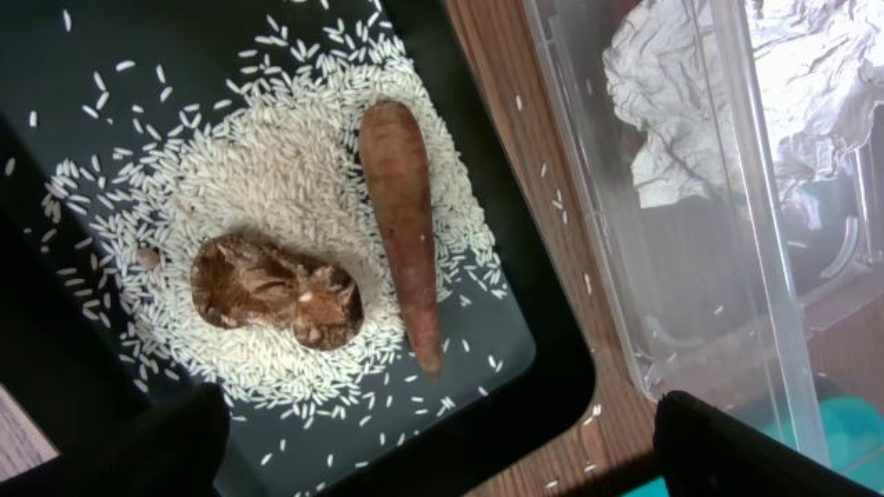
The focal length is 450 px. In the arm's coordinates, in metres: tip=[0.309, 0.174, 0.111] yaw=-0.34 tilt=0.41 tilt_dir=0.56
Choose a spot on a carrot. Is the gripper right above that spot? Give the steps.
Carrot: pixel (391, 142)
Spot straight below the gripper: (376, 289)
Gap right in the picture ≈ 0.004 m
Gap up in the picture ≈ 0.063 m
Picture right, in the arm's axes = (cos(yaw), sin(yaw)) = (cos(-0.34), sin(-0.34)) = (0.943, -0.333)
Picture up, in the arm's axes = (-sin(yaw), cos(yaw)) = (0.333, 0.943)
Move = gap right × picture right + gap up × picture up = 0.004 × (0.943, -0.333) + 0.063 × (0.333, 0.943) = (0.025, 0.058) m
Target = tip + move = (0.309, 0.174) + (0.025, 0.058) = (0.334, 0.232) m
Length of the move = √(0.025² + 0.058²) = 0.063 m
Lined up (within 0.02 m)? 0.063 ≥ 0.02, so no
